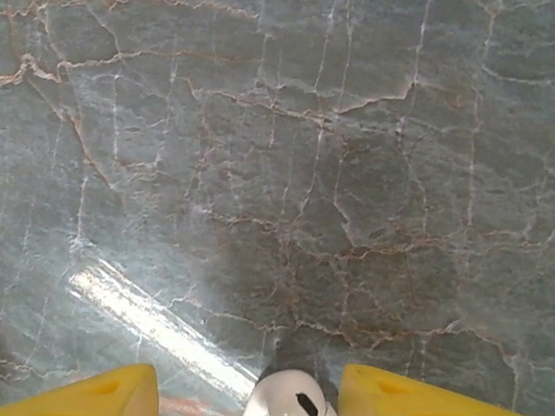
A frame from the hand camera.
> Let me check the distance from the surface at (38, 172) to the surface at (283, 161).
7 centimetres
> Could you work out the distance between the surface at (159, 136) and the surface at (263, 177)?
3 centimetres
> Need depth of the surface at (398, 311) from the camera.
11 centimetres
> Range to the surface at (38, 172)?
13 centimetres
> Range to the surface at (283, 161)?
12 centimetres
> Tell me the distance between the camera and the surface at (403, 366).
12 centimetres
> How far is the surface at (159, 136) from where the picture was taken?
12 centimetres
